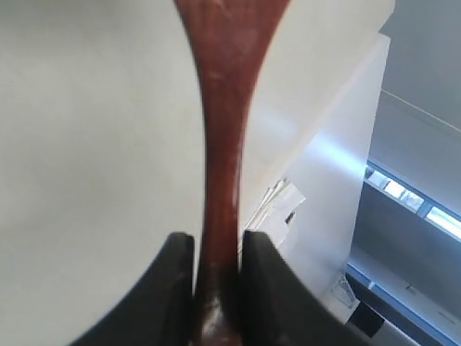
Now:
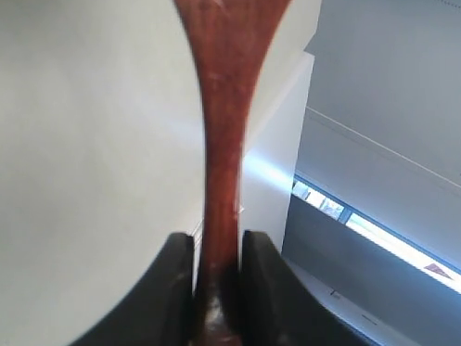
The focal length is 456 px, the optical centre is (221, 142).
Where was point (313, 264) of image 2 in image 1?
[388, 257]
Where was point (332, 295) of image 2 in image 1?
[408, 289]
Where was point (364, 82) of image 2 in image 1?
[450, 65]
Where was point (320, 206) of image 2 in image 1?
[399, 197]
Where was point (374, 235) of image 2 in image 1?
[456, 230]
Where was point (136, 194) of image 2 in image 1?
[192, 178]
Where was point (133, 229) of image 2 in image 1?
[189, 212]
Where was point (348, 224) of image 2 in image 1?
[428, 217]
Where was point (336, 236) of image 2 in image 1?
[413, 229]
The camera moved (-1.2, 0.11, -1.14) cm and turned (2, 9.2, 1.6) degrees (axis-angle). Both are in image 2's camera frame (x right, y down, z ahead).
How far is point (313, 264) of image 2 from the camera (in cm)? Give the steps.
Match in image 1: (388, 257)
Lens distortion: small
Corrected for the turn = (388, 257) rotated by (-2, -9.2, -1.6) degrees = (313, 265)
Disparity in y = 265 − 264 = 1 px, too small to triangulate
Depth by eye ≈ 373.5 cm
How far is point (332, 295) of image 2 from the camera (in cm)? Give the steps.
Match in image 1: (408, 289)
Lens distortion: small
Corrected for the turn = (408, 289) rotated by (-2, -9.2, -1.6) degrees = (333, 295)
Disparity in x = 333 − 332 = 1 px, too small to triangulate
Depth by eye ≈ 386.5 cm
